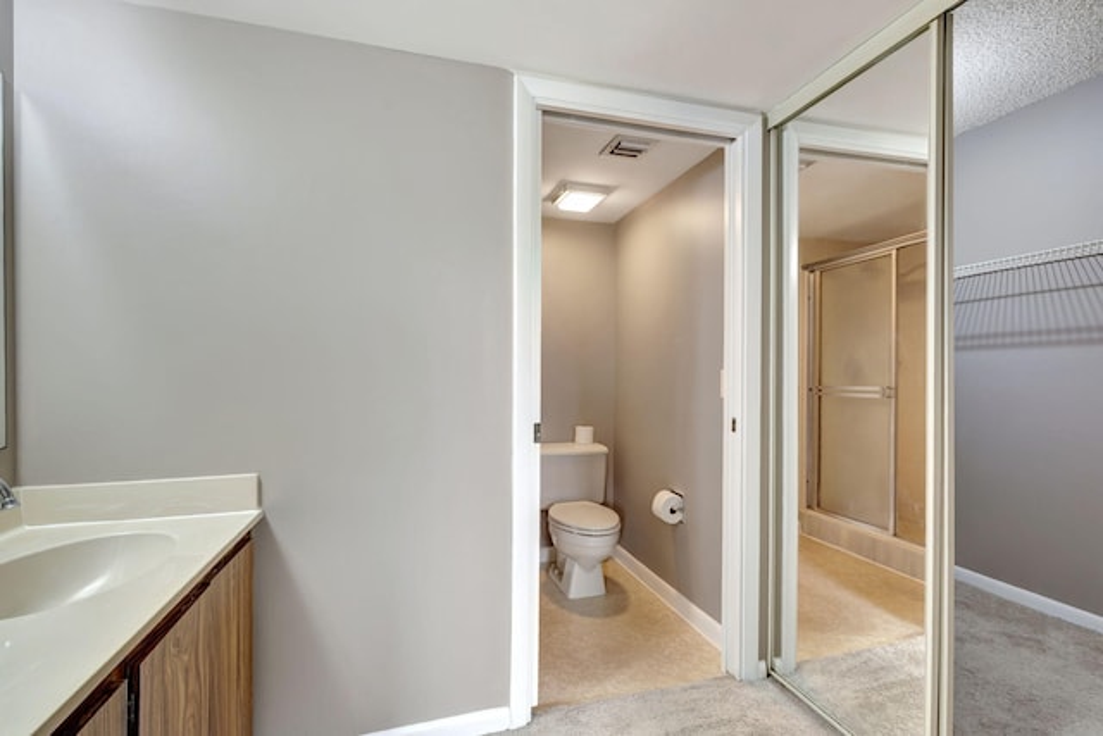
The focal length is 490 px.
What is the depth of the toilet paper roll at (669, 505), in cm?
255.3
